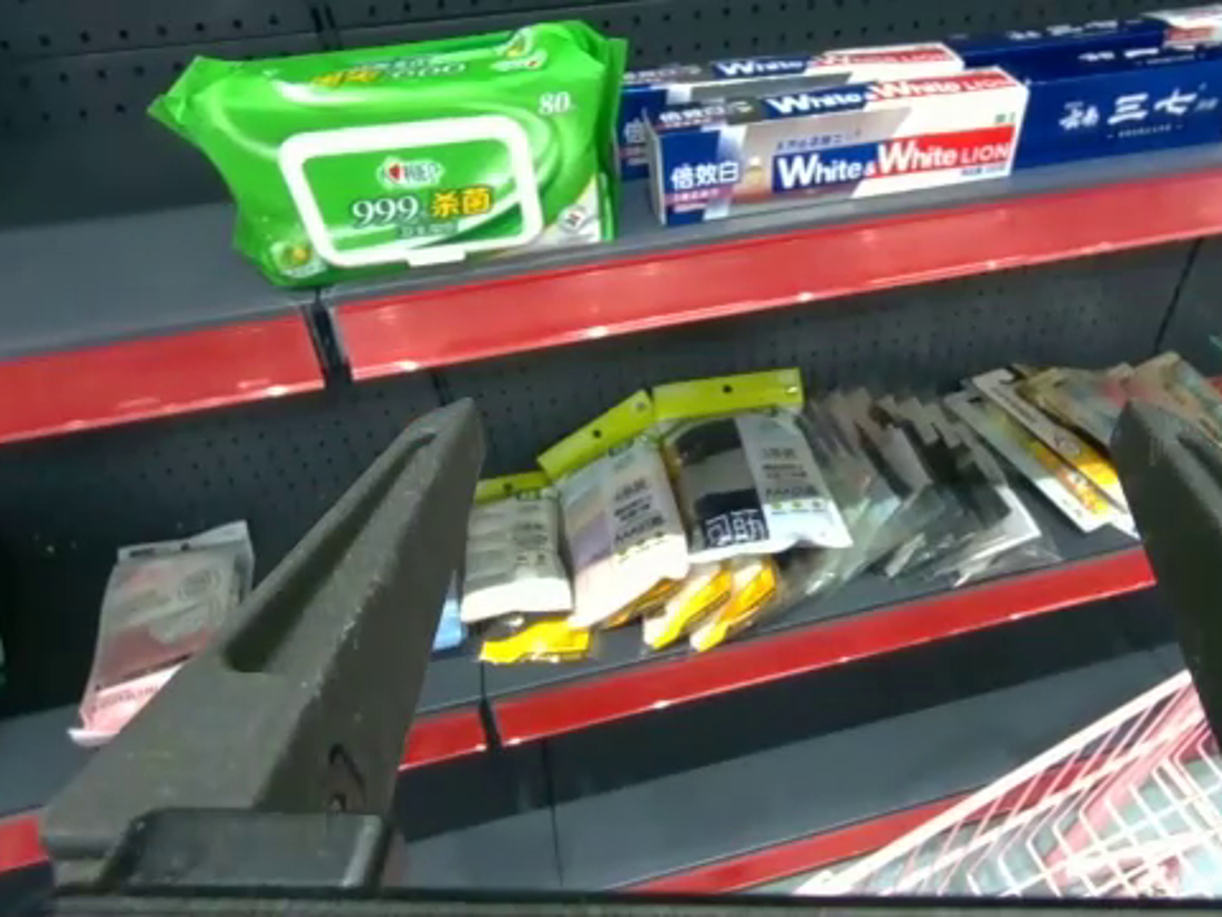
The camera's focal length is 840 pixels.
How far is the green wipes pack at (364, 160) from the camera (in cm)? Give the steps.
Actual size ≈ 18.6 cm
Edges: (219, 175), (611, 135)
Size in the image = √((611 - 219)² + (175 - 135)²) = 394 px
Distance = focal length × actual size / size in the image = 840 × 18.6 / 394 = 39.7 cm
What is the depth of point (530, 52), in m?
0.411
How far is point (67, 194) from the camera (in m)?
0.543
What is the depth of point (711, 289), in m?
0.476
